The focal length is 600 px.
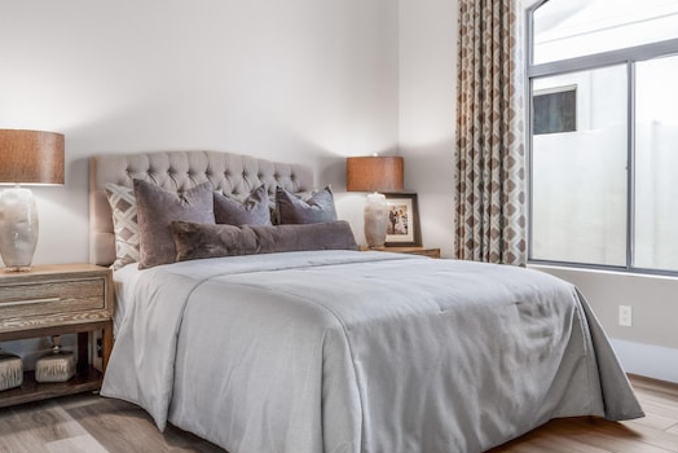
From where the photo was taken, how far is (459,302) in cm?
221

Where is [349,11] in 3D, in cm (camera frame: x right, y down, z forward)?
(9, -170, 467)

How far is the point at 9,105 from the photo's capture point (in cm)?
318

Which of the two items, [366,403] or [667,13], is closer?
[366,403]

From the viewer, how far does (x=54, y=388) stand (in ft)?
9.48

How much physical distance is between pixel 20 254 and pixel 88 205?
0.63m

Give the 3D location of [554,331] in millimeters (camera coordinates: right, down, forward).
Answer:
(905, 442, 2503)

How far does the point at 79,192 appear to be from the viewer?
343 cm

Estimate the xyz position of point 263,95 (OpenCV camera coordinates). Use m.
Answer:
(-0.53, -0.92, 4.19)

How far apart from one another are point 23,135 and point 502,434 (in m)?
2.49

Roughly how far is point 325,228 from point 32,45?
187 centimetres

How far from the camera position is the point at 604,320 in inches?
142

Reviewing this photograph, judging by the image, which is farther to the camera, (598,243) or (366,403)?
(598,243)

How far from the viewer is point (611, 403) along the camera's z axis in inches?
103

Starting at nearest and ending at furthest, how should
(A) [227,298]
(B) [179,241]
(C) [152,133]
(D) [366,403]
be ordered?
(D) [366,403] < (A) [227,298] < (B) [179,241] < (C) [152,133]

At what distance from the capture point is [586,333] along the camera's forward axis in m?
2.60

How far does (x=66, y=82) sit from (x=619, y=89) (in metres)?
3.30

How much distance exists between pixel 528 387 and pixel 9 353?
98.8 inches

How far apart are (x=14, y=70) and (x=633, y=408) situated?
3451 mm

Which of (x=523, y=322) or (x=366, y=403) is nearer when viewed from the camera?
(x=366, y=403)

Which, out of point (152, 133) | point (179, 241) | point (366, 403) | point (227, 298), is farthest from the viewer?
point (152, 133)

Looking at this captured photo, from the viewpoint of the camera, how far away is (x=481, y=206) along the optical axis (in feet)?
13.9

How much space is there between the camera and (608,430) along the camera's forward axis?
101 inches
